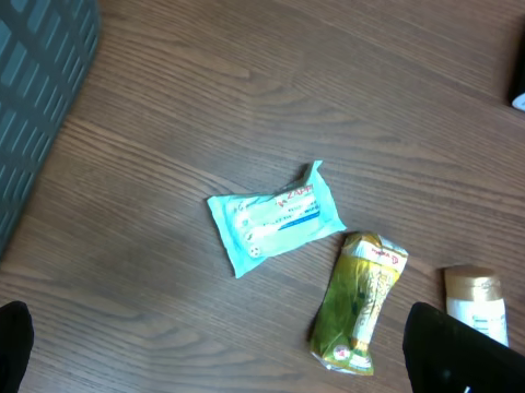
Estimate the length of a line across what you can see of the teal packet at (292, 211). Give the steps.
Physical size ≈ 12.4 cm
Edge pixels: (221, 238), (331, 197)
Apparent size = √((331 - 221)² + (238 - 197)²) = 117 px
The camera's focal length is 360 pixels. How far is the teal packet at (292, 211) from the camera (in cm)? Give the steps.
Depth = focal length · physical size / apparent size = 360 · 12.4 / 117 = 38.2 cm
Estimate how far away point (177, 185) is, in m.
0.374
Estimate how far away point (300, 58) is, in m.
0.393
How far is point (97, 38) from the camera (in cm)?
34.7
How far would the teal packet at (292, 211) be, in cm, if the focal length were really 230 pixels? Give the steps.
Depth = focal length · physical size / apparent size = 230 · 12.4 / 117 = 24.4 cm
